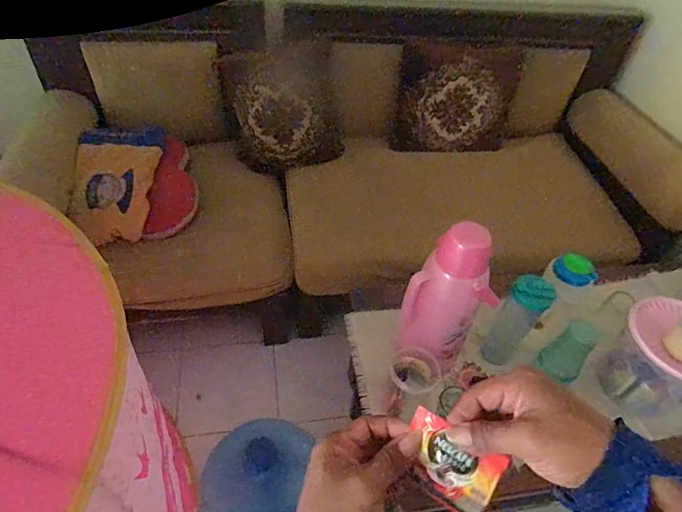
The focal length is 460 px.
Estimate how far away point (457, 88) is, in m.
1.453
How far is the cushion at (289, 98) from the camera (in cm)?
145.2
